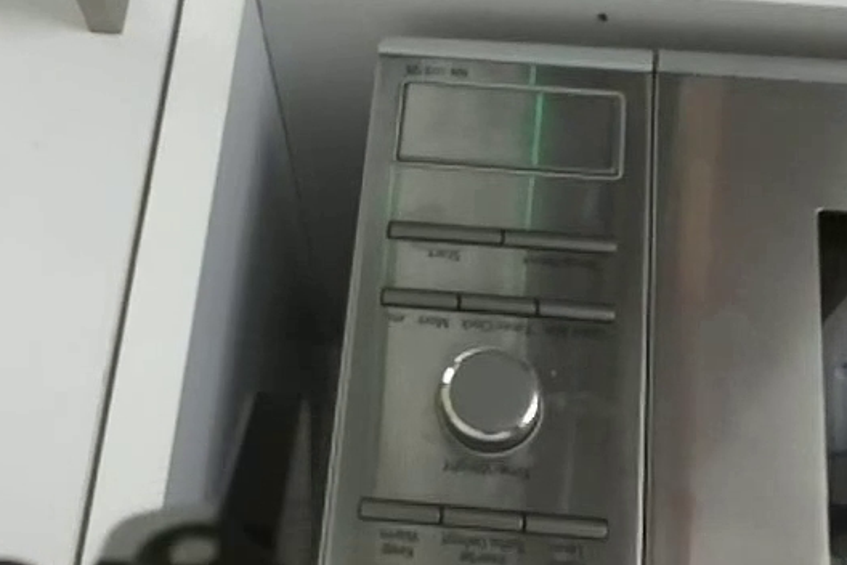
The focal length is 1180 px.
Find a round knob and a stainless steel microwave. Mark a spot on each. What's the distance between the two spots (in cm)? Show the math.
Round knob: pixel (491, 403), depth ≈ 31.6 cm
Stainless steel microwave: pixel (705, 256), depth ≈ 34.2 cm
Offset across the image ≈ 7.6 cm
Depth offset = 34.2 − 31.6 = 2.6 cm
Straight-line distance = √(offset across the image² + depth offset²) = √(7.6² + 2.6²) = 8.0 cm
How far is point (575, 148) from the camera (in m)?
0.356
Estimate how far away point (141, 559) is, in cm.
11.5
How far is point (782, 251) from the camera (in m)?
0.342
